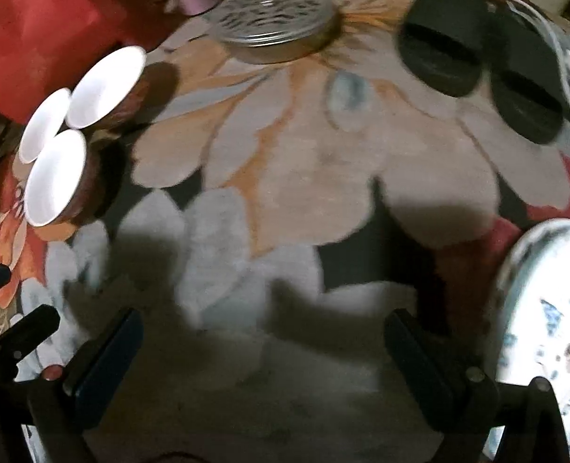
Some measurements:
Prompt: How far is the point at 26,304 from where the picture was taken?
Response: 9.9 in

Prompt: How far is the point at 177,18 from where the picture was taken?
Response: 12.9 in

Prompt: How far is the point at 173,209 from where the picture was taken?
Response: 9.5 in

